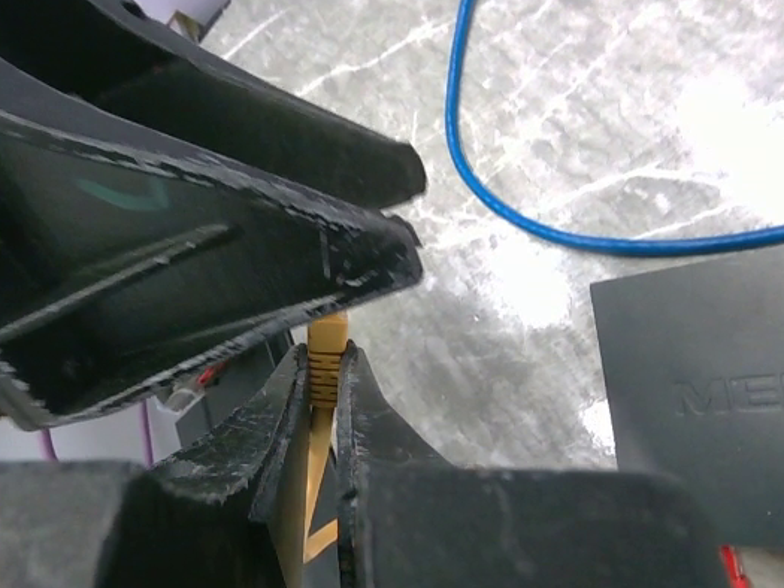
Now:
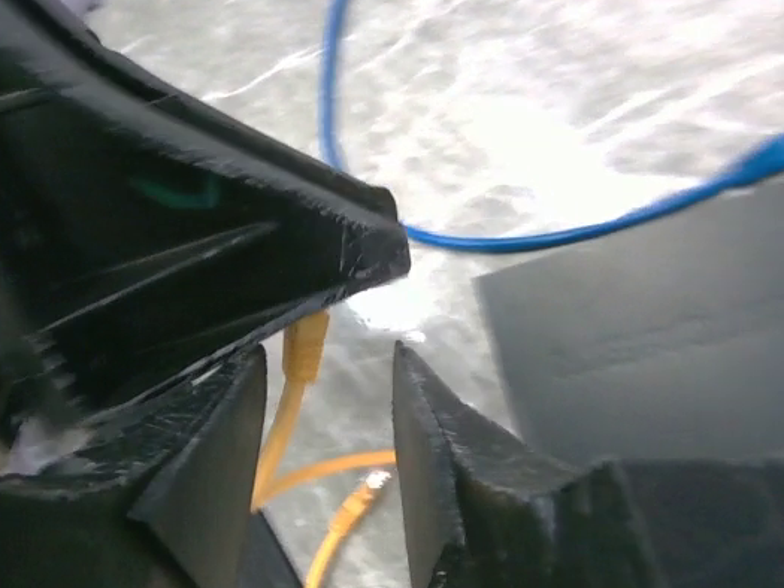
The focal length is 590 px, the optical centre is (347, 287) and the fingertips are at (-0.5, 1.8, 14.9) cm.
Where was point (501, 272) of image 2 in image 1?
[622, 279]
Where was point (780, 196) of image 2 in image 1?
out of view
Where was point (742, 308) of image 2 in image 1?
out of view
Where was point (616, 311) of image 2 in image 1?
[762, 342]
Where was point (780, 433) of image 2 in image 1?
out of view
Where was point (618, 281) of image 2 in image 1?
[772, 306]
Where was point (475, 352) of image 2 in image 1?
[588, 367]
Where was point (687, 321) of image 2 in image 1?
out of view
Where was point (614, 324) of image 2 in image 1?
[758, 358]
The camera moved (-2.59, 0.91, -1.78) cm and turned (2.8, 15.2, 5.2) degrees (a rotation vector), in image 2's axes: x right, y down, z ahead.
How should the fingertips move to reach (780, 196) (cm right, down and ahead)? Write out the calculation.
Match in image 1: out of view, so can't triangulate
Depth by eye ≈ 22.8 cm
Right of the camera ≈ 17.0 cm
Down from the camera ≈ -3.6 cm
Offset = (right, down, depth) − fingertips = (17.0, -3.6, 22.8) − (-0.5, 1.8, 14.9) = (17.5, -5.4, 7.9) cm
Is that point where the fingertips would close? no
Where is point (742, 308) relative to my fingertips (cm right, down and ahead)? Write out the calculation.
Match in image 1: out of view, so can't triangulate
Depth by eye ≈ 22.7 cm
Right of the camera ≈ 15.5 cm
Down from the camera ≈ 0.8 cm
Offset = (right, down, depth) − fingertips = (15.5, 0.8, 22.7) − (-0.5, 1.8, 14.9) = (16.0, -1.0, 7.8) cm
Is that point where the fingertips would close? no
